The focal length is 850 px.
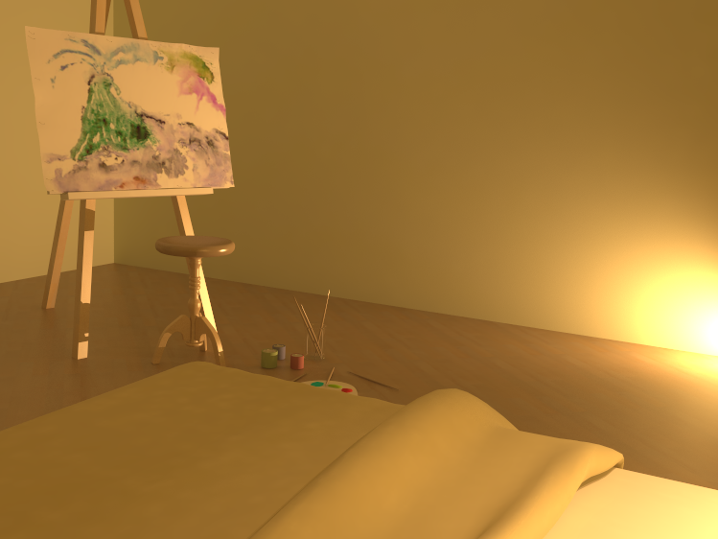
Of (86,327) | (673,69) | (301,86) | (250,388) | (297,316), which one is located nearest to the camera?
(250,388)

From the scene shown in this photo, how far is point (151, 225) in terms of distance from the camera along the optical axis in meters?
5.98

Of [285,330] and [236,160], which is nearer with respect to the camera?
[285,330]

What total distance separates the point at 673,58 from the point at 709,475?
2312mm

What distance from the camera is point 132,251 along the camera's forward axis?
6095 mm

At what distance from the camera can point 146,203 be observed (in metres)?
5.98

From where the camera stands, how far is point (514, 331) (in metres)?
4.72

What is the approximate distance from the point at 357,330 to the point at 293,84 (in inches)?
67.4

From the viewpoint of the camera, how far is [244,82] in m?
5.48

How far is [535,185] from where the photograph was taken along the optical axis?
4.72 metres

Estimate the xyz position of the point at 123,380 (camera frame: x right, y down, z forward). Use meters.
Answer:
(-0.98, 0.46, 3.50)

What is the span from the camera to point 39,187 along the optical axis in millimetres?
5481

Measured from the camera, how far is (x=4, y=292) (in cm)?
501

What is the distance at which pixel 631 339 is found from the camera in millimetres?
4597

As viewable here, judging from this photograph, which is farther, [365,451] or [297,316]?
[297,316]

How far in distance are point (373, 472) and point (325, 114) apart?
12.9 feet

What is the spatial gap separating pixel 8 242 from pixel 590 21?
12.1ft

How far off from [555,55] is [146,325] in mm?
2600

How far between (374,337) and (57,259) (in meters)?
1.77

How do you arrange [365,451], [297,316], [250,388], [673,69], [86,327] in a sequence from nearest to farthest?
[365,451], [250,388], [86,327], [673,69], [297,316]

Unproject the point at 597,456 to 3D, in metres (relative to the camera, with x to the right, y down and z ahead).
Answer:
(0.49, 0.39, 1.76)

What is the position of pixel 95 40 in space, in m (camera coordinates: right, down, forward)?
(-1.20, -1.04, 3.84)

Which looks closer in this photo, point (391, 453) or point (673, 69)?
point (391, 453)
